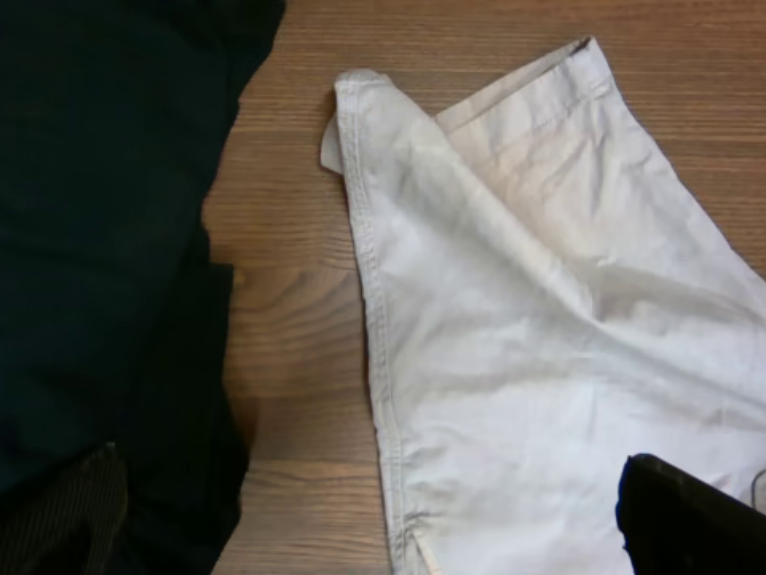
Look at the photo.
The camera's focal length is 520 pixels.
What distance is the black garment seen at (48, 104) from the robot's fingertips?
Options: 190 mm | 115 mm | 69 mm | 314 mm
314 mm
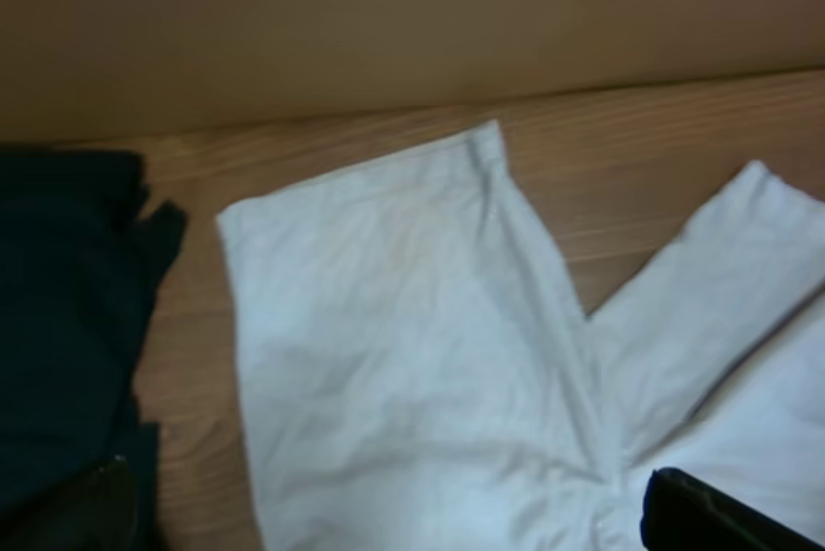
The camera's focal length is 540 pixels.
What distance is the black garment seen at (17, 265) from the robot's fingertips?
Options: 437 mm | 779 mm
437 mm
